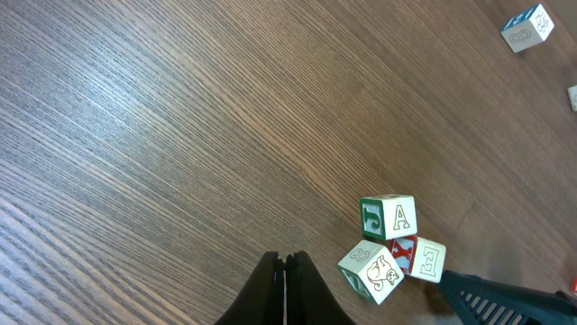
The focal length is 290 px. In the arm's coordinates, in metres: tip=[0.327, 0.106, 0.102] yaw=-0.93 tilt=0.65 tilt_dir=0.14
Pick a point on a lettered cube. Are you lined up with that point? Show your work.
Lettered cube: at (419, 253)
Spot straight below the gripper: (230, 228)
Gap right in the picture ≈ 0.139 m
Gap up in the picture ≈ -0.020 m
Picture right, in the arm's axes = (cos(yaw), sin(yaw)) = (cos(-0.93), sin(-0.93)) = (0.598, -0.802)
Picture up, in the arm's axes = (-sin(yaw), cos(yaw)) = (0.802, 0.598)
Move = gap right × picture right + gap up × picture up = 0.139 × (0.598, -0.802) + (-0.020) × (0.802, 0.598) = (0.067, -0.123) m
Goal = tip + move = (0.327, 0.106) + (0.067, -0.123) = (0.394, -0.017) m
Length of the move = √(0.067² + (-0.123)²) = 0.140 m
Lined up (within 0.02 m)? 0.140 ≥ 0.02, so no
